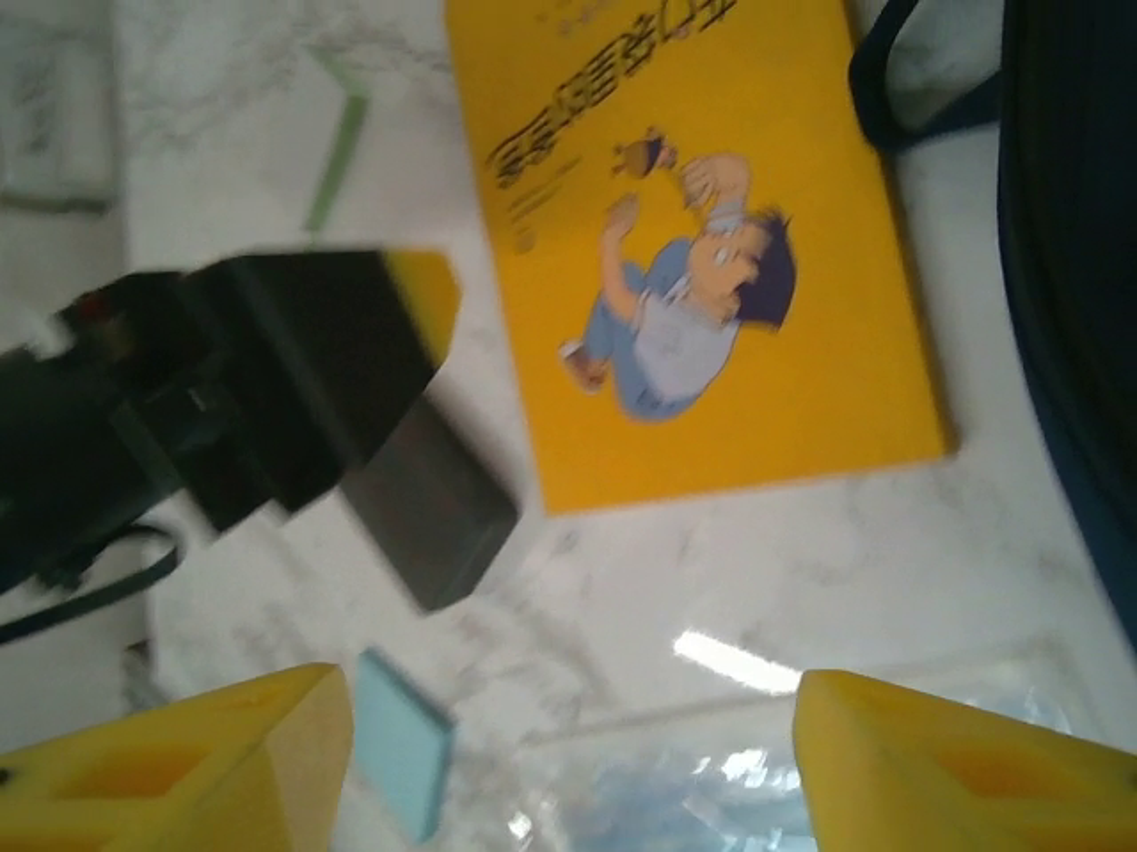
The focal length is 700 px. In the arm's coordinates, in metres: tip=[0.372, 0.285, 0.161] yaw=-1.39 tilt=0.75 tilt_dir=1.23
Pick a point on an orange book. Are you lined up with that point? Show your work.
Orange book: pixel (711, 249)
Going straight down, the gripper lands at: (881, 502)
Error right in the image ~ -0.048 m
Error up in the image ~ 0.076 m
Image right, in the arm's axes = (cos(yaw), sin(yaw)) = (cos(-1.39), sin(-1.39)) = (0.180, -0.984)
Image up, in the arm's axes = (-sin(yaw), cos(yaw)) = (0.984, 0.180)
Move = error right * image right + error up * image up = -0.048 * (0.180, -0.984) + 0.076 * (0.984, 0.180) = (0.066, 0.061) m
New position = tip + move = (0.372, 0.285) + (0.066, 0.061) = (0.438, 0.346) m
Length of the move = sqrt(0.066**2 + 0.061**2) = 0.090 m
Lined up (within 0.02 m)? 0.090 >= 0.02, so no
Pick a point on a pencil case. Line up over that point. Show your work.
Pencil case: pixel (427, 506)
Going straight down, the gripper lands at: (881, 502)
Error right in the image ~ -0.185 m
Error up in the image ~ -0.022 m
Image right, in the arm's axes = (cos(yaw), sin(yaw)) = (cos(-1.39), sin(-1.39)) = (0.180, -0.984)
Image up, in the arm's axes = (-sin(yaw), cos(yaw)) = (0.984, 0.180)
Move = error right * image right + error up * image up = -0.185 * (0.180, -0.984) + (-0.022) * (0.984, 0.180) = (-0.055, 0.178) m
New position = tip + move = (0.372, 0.285) + (-0.055, 0.178) = (0.317, 0.463) m
Length of the move = sqrt((-0.055)**2 + 0.178**2) = 0.186 m
Already lined up (within 0.02 m)? 0.186 >= 0.02, so no
